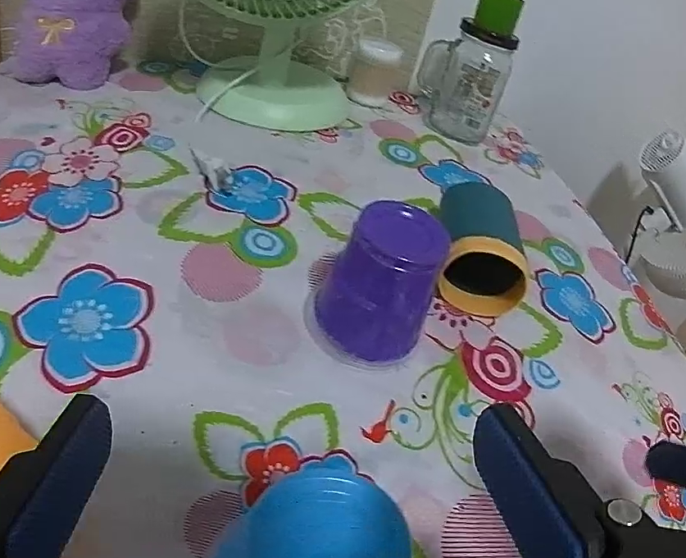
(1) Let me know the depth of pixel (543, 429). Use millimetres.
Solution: 295 millimetres
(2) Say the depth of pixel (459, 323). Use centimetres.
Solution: 34.8 centimetres
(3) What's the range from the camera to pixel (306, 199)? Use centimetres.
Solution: 41.2 centimetres
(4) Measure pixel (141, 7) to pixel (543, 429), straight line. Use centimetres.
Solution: 61.4 centimetres
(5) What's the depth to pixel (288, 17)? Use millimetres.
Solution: 411 millimetres
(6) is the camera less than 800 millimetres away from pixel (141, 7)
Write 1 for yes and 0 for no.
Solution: 1
